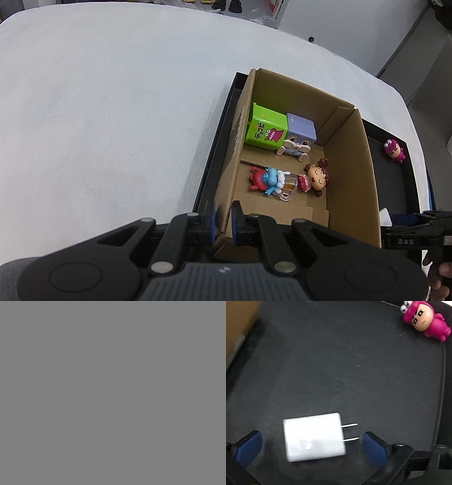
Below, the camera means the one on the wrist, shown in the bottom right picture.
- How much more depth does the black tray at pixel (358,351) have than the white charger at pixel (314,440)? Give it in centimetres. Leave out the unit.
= 5.1
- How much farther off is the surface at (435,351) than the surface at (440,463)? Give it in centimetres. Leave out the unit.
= 12.2
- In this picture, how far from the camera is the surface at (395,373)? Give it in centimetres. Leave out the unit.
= 19.2
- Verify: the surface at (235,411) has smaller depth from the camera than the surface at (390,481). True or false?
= false
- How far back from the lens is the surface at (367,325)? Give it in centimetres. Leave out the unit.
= 21.0
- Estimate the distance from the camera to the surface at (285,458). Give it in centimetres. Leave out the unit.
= 15.7
